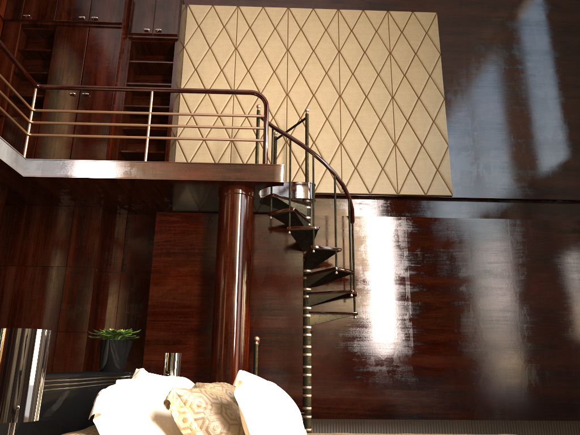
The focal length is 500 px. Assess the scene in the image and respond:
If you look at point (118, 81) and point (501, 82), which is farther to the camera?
point (501, 82)

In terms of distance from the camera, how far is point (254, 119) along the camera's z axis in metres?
5.60

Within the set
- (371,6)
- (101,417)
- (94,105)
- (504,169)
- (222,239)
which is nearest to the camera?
(101,417)

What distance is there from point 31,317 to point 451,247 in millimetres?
3965

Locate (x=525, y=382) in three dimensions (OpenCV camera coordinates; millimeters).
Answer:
(2045, 1432, 4355)

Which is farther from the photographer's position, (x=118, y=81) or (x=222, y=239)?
(x=118, y=81)

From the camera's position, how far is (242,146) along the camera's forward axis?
5503 mm

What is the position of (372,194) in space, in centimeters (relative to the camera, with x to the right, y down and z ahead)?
(89, -25, 542)

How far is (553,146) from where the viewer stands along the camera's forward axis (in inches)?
223

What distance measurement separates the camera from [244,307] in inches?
162

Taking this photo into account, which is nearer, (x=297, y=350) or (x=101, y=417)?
(x=101, y=417)

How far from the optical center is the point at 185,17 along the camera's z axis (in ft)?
19.4

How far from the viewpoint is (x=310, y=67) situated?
19.1 ft

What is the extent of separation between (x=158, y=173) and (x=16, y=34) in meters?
2.55

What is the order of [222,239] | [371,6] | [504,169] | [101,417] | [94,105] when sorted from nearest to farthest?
[101,417]
[222,239]
[94,105]
[504,169]
[371,6]

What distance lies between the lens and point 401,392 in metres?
4.30

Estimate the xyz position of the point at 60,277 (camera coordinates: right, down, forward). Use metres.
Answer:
(-2.18, 0.57, 4.79)

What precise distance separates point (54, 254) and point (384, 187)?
3.41 meters

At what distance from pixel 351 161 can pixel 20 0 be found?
13.0ft

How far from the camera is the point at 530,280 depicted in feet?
15.1

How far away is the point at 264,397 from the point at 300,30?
5.26m

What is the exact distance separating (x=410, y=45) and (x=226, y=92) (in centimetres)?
262

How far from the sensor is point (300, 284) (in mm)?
4529
